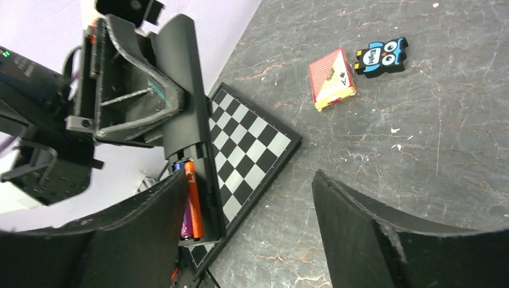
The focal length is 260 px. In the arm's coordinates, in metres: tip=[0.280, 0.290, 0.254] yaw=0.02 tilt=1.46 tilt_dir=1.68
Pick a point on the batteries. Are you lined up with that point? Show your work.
Batteries: at (191, 201)
Spot straight below the gripper: (379, 238)
Error right in the image ≈ -0.027 m
Error up in the image ≈ -0.015 m, ignoring height (the point only appears above the landing spot because of the viewpoint)
Image right, in the arm's axes = (cos(yaw), sin(yaw)) = (cos(0.02), sin(0.02)) = (1.000, 0.020)
Image up, in the arm's axes = (-sin(yaw), cos(yaw)) = (-0.020, 1.000)
Move = error right × image right + error up × image up = -0.027 × (1.000, 0.020) + (-0.015) × (-0.020, 1.000) = (-0.027, -0.016) m
New position = tip + move = (0.280, 0.290) + (-0.027, -0.016) = (0.253, 0.274) m
Length of the move = √((-0.027)² + (-0.016)²) = 0.031 m
Lined up (within 0.02 m)? 0.031 ≥ 0.02, so no
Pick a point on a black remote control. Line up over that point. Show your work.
Black remote control: at (182, 84)
Spot straight below the gripper: (379, 238)
Error right in the image ≈ -0.023 m
Error up in the image ≈ 0.054 m
Image right, in the arm's axes = (cos(yaw), sin(yaw)) = (cos(0.02), sin(0.02)) = (1.000, 0.020)
Image up, in the arm's axes = (-sin(yaw), cos(yaw)) = (-0.020, 1.000)
Move = error right × image right + error up × image up = -0.023 × (1.000, 0.020) + 0.054 × (-0.020, 1.000) = (-0.024, 0.054) m
New position = tip + move = (0.280, 0.290) + (-0.024, 0.054) = (0.256, 0.344) m
Length of the move = √((-0.024)² + 0.054²) = 0.059 m
Already lined up (within 0.02 m)? 0.059 ≥ 0.02, so no
